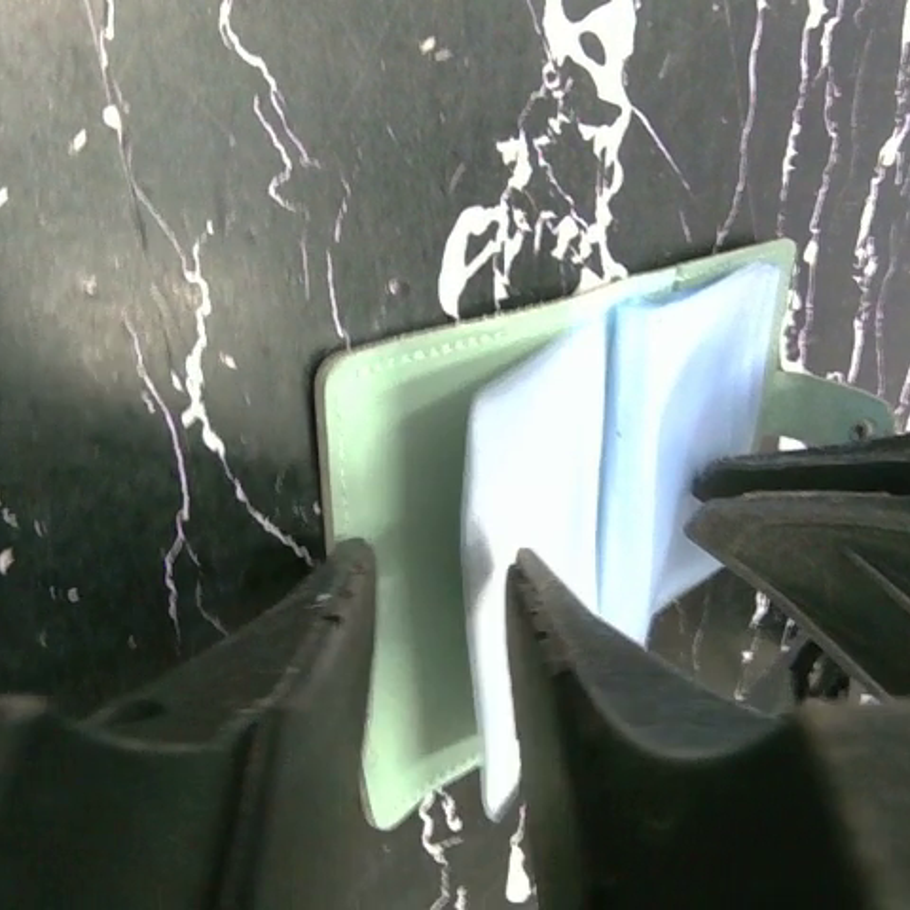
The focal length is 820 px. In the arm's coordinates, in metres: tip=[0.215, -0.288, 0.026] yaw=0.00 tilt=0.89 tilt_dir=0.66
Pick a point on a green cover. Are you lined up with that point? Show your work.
Green cover: at (399, 436)
Going straight down, the gripper lands at: (397, 541)
Gap right in the picture ≈ 0.001 m
Gap up in the picture ≈ 0.021 m
Picture right, in the arm's axes = (cos(yaw), sin(yaw)) = (cos(0.00), sin(0.00)) = (1.000, 0.000)
Picture up, in the arm's axes = (-sin(yaw), cos(yaw)) = (0.000, 1.000)
Move = gap right * picture right + gap up * picture up = 0.001 * (1.000, 0.000) + 0.021 * (0.000, 1.000) = (0.001, 0.021) m
Target = tip + move = (0.215, -0.288) + (0.001, 0.021) = (0.216, -0.267) m
Distance to move = sqrt(0.001^2 + 0.021^2) = 0.021 m
Lined up (within 0.02 m)? 0.021 >= 0.02, so no
